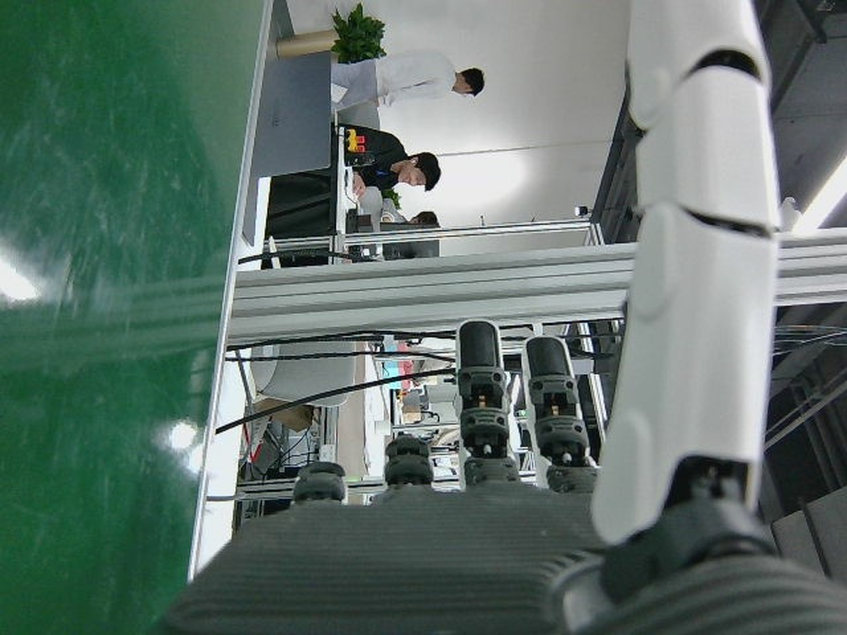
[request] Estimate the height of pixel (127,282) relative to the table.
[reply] 0 millimeters.
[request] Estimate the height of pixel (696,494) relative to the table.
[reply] 153 millimeters.
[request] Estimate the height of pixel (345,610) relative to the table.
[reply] 113 millimeters.
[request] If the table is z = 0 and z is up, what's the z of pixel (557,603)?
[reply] 137 millimeters.
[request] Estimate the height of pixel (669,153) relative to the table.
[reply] 157 millimeters.
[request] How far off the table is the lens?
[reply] 125 millimeters.
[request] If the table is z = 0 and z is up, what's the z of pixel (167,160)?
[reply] 0 millimeters.
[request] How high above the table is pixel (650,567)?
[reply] 148 millimeters.
